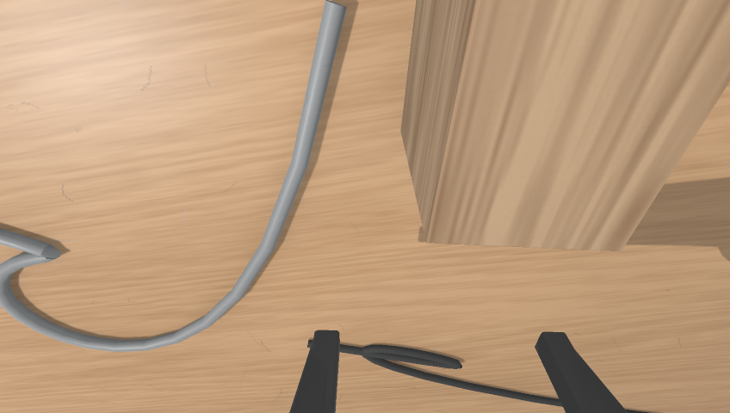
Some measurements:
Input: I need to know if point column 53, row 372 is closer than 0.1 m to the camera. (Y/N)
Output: N.
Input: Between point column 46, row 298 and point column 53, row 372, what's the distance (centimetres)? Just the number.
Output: 7.7
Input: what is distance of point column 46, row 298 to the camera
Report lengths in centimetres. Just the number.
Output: 17.2
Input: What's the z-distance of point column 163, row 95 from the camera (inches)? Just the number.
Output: 4.5
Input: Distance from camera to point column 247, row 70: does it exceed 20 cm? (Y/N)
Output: N.
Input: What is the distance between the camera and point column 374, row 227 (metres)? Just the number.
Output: 0.146
